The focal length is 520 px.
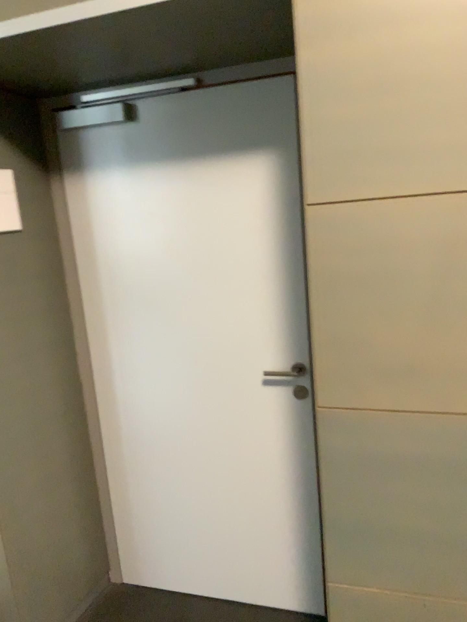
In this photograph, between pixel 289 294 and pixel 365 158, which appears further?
pixel 289 294

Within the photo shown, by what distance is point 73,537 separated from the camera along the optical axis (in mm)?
2072

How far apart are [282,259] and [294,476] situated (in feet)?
2.65

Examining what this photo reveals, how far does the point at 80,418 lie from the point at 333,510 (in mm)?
1147

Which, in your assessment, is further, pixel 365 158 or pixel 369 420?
pixel 369 420

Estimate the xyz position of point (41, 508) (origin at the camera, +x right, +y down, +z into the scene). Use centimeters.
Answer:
(-70, 75, 191)

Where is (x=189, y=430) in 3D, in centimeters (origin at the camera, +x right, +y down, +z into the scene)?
(-17, 49, 205)

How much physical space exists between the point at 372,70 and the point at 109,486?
1881mm

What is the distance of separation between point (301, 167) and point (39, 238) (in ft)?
3.61

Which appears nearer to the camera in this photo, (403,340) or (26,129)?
(403,340)

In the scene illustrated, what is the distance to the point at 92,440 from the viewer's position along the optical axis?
216cm

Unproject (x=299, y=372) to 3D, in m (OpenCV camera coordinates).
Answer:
(0.24, 0.24, 1.86)

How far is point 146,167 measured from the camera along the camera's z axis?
6.14 ft

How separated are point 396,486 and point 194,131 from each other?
1.27m

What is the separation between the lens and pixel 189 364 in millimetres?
1986

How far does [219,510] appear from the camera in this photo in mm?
2086

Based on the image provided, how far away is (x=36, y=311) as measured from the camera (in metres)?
1.89

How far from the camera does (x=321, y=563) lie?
6.56ft

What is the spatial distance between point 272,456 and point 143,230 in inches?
38.1

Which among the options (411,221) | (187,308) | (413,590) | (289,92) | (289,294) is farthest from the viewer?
(187,308)

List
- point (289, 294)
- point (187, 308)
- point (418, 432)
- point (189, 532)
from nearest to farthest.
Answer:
point (418, 432) → point (289, 294) → point (187, 308) → point (189, 532)

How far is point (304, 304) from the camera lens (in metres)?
1.79

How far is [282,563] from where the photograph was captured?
2.04m
